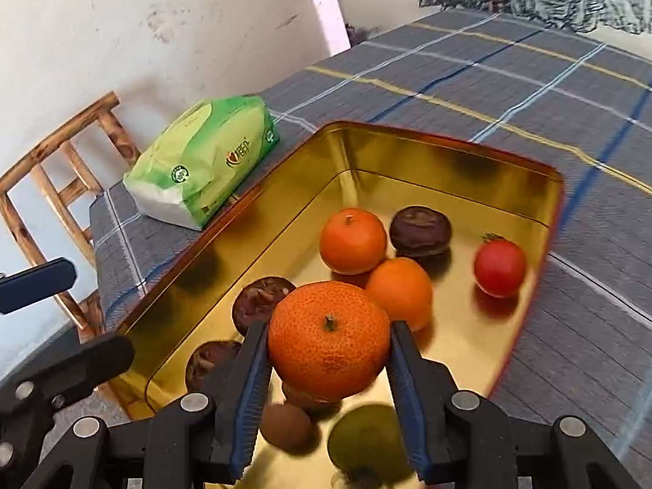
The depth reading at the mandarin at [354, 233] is 21.1 cm.
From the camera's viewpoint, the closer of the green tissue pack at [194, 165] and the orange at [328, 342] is the orange.
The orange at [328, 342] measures 3.6 cm across.
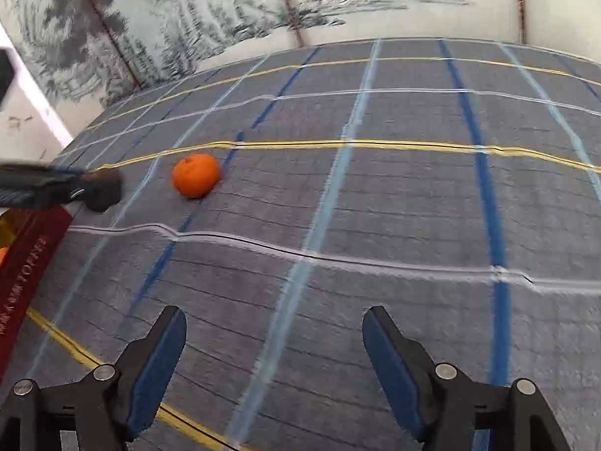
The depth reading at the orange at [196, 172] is 22.9 cm.
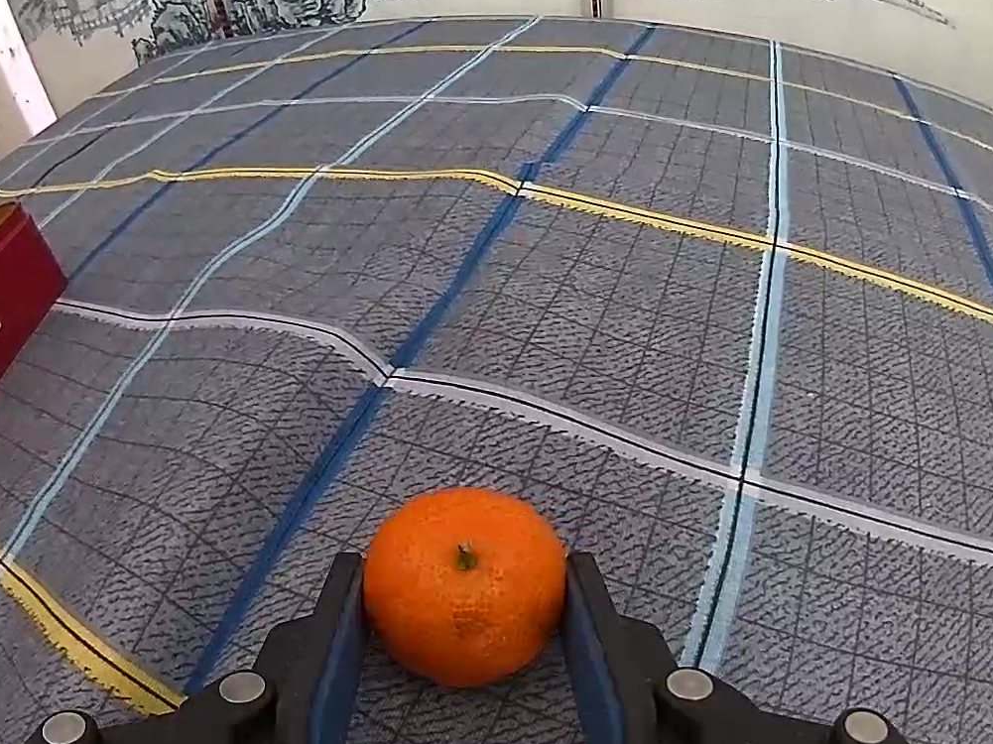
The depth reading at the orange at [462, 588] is 10.1 cm.
